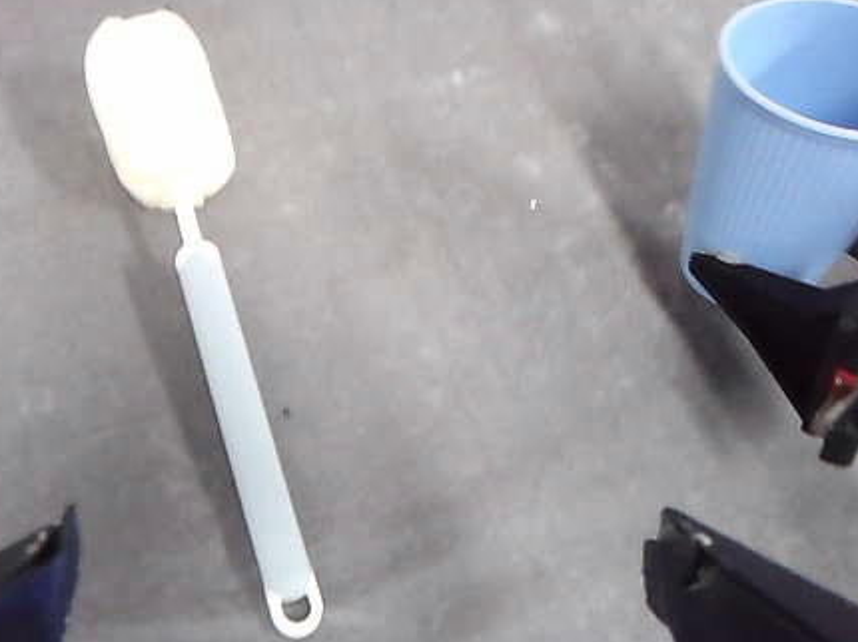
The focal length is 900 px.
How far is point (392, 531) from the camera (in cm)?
36.0
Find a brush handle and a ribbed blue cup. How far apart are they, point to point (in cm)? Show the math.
Brush handle: pixel (288, 579), depth: about 33.9 cm
Ribbed blue cup: pixel (835, 90), depth: about 37.3 cm
Difference in the image plane: about 29.3 cm
Depth difference = 37.3 - 33.9 = 3.4 cm
Distance = sqrt(difference in the image plane^2 + depth difference^2) = sqrt(29.3^2 + 3.4^2) = 29.5 cm
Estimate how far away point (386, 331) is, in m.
0.406
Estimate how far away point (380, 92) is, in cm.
47.8
